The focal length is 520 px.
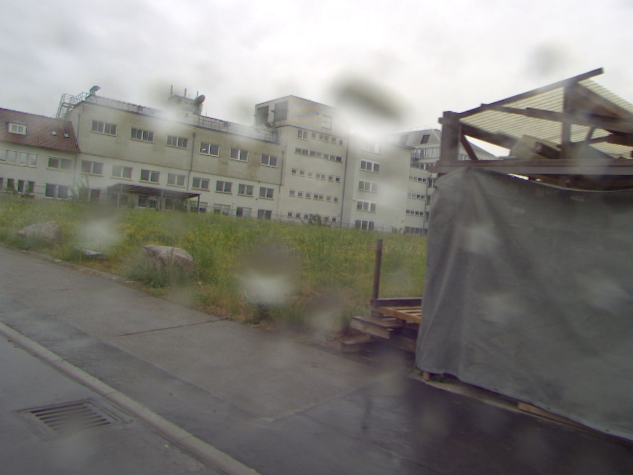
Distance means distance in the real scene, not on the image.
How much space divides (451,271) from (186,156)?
229ft

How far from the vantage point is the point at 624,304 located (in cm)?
375

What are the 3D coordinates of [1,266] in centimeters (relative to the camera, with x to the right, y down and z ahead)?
(-570, 50, 976)

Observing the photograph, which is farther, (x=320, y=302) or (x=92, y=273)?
(x=92, y=273)

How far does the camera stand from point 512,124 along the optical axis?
510cm

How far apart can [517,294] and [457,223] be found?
84 cm

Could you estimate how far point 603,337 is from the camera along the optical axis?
12.7ft

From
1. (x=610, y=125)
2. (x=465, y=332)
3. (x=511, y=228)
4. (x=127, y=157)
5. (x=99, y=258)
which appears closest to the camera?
(x=610, y=125)

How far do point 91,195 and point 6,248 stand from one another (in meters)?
56.1

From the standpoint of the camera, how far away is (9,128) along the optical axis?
60266 mm

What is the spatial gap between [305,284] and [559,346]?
5.51m

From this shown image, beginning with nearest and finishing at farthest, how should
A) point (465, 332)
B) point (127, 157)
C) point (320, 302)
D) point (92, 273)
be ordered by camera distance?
1. point (465, 332)
2. point (320, 302)
3. point (92, 273)
4. point (127, 157)

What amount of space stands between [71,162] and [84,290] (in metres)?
61.3

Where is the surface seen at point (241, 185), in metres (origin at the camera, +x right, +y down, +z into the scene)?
(-10.87, -7.29, 76.22)

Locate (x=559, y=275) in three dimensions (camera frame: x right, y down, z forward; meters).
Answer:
(1.96, 0.29, 4.07)

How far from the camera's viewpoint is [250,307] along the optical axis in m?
6.94

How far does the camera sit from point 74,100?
223 ft

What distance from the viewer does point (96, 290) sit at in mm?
8153

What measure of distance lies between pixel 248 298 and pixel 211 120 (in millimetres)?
72147

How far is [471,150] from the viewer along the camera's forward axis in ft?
16.8

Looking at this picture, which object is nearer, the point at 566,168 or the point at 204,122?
the point at 566,168

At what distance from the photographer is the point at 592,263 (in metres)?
3.92

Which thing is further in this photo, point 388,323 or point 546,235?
point 388,323
